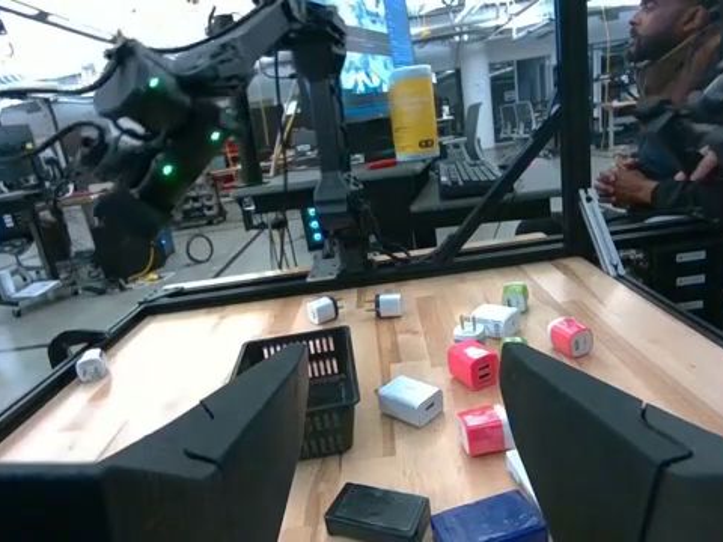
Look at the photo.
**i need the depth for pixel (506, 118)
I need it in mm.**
3835mm.

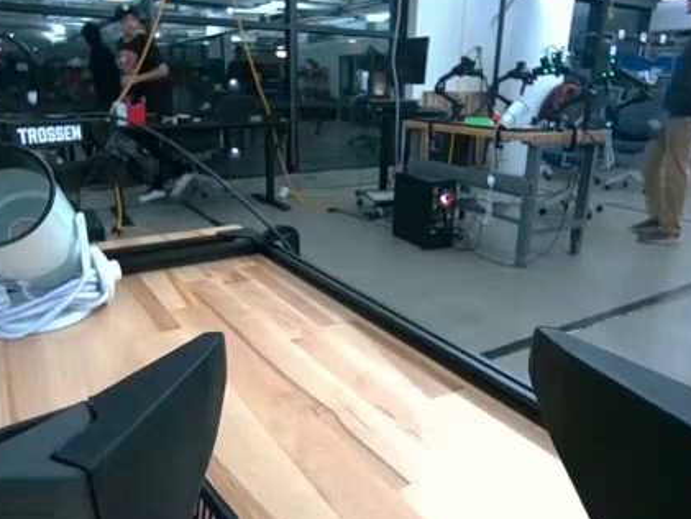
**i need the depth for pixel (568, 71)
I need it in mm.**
3268mm.

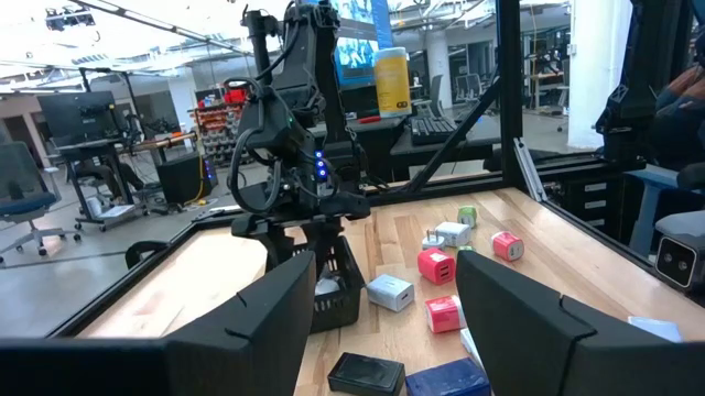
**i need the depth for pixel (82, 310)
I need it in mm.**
491mm.

